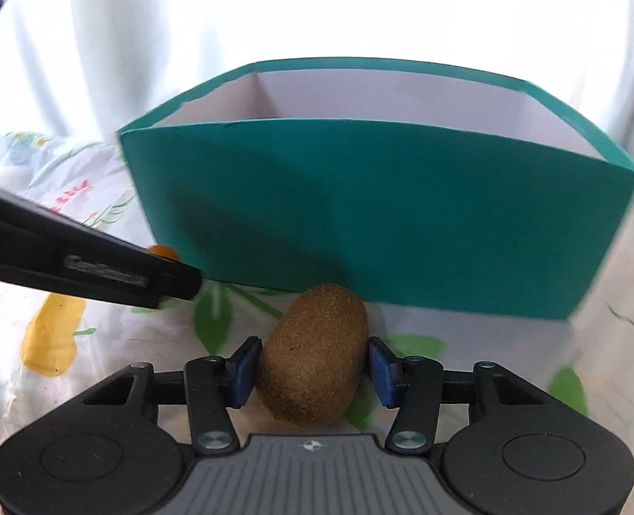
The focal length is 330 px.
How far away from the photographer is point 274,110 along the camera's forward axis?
32.7 cm

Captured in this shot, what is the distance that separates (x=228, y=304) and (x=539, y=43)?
1.605ft

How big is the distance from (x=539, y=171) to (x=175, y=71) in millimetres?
411

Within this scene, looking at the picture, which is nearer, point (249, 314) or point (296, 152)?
point (296, 152)

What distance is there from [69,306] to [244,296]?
0.14 m

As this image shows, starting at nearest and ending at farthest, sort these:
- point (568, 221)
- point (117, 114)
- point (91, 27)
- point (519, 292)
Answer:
point (568, 221) < point (519, 292) < point (91, 27) < point (117, 114)

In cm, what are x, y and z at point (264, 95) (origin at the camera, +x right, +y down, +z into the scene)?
(-5.5, -17.2, 31.7)

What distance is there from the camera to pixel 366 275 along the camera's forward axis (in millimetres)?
177

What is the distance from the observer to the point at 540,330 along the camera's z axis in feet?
0.53

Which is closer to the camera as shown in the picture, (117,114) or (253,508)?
(253,508)

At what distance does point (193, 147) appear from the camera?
145 mm

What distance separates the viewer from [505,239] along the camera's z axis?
14.2 cm

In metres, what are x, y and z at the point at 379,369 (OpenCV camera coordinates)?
(0.021, 0.038, 0.106)

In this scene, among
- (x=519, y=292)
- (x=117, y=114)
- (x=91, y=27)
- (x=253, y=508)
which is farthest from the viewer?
(x=117, y=114)

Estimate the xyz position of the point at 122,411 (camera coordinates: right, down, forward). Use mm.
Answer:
(-43, 34, 57)

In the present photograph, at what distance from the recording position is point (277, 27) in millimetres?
318

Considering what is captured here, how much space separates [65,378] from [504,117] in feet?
1.40

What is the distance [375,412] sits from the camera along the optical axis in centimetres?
13.6

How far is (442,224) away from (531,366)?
0.310 feet

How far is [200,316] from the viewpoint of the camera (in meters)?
0.18

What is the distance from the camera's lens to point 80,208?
30.5 cm

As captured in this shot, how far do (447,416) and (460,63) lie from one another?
1.345 ft
